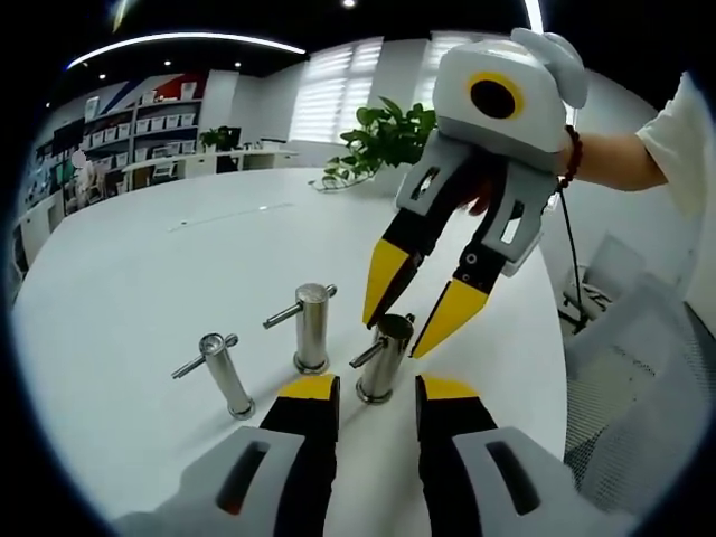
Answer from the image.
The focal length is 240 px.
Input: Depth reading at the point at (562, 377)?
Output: 17.6 centimetres
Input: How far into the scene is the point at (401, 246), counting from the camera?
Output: 12.7 centimetres
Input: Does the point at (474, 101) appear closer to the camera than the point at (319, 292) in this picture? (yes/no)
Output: yes
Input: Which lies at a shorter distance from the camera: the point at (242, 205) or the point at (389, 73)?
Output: the point at (242, 205)
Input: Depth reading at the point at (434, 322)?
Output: 11.3 centimetres
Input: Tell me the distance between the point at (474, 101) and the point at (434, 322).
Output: 11.3 centimetres
